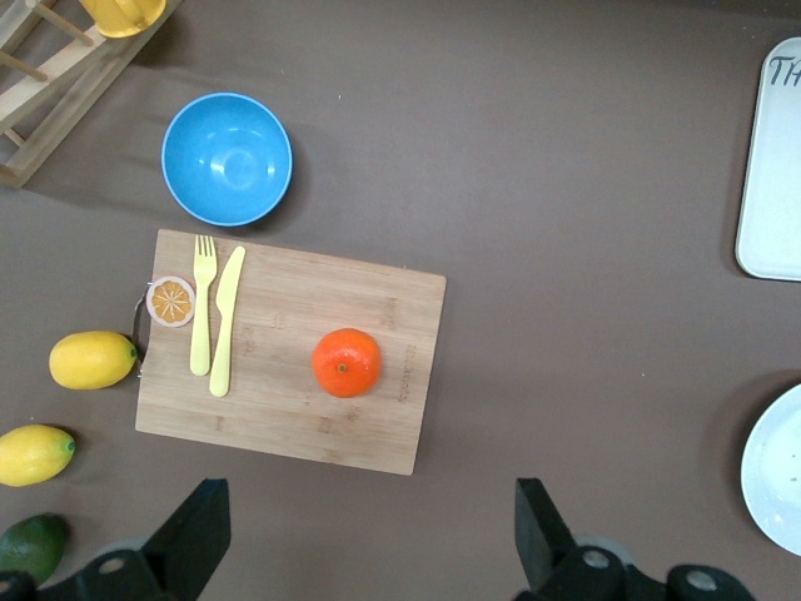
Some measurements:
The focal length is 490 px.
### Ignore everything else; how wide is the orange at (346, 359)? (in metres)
I'd estimate 0.072 metres.

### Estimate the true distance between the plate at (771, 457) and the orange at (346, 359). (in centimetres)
Estimated: 51.3 centimetres.

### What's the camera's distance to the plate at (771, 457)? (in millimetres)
About 567 millimetres from the camera.

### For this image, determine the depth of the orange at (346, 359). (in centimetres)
The orange at (346, 359) sits about 50.0 centimetres away.

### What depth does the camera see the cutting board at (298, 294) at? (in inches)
Somewhere near 21.7 inches.

